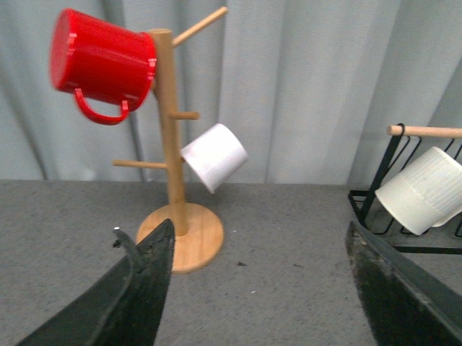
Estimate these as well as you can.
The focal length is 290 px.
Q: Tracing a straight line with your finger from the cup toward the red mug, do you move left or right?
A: left
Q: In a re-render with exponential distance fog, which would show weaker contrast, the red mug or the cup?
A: the cup
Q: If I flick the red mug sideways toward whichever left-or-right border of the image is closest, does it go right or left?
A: left
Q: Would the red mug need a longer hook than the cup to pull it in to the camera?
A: no
